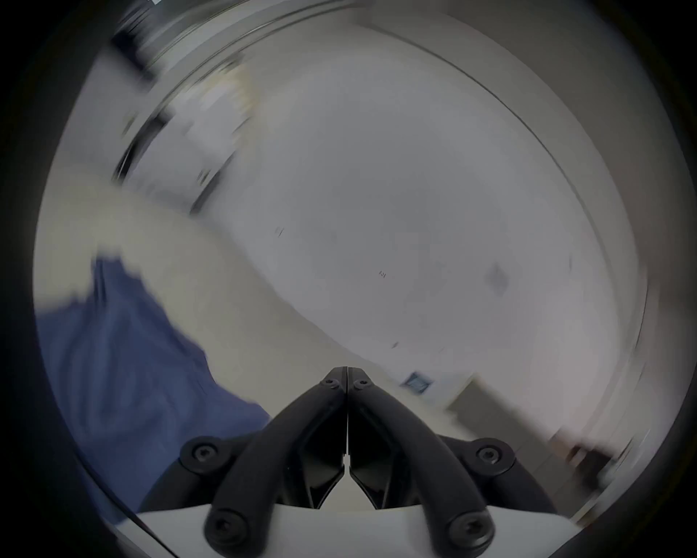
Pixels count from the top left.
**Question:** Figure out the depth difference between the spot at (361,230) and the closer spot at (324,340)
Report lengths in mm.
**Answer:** From the viewpoint, the spot at (361,230) is farther than the spot at (324,340) by approximately 185mm.

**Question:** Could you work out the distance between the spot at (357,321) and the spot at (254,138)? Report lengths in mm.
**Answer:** distance from the spot at (357,321) to the spot at (254,138) is roughly 1464mm

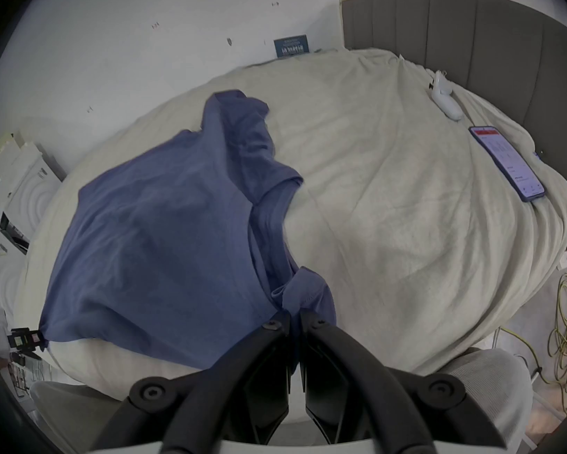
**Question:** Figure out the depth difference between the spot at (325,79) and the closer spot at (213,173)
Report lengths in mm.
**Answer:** From the viewpoint, the spot at (325,79) is farther than the spot at (213,173) by approximately 129mm.

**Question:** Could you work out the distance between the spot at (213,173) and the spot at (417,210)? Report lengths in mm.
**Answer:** distance from the spot at (213,173) to the spot at (417,210) is roughly 244mm

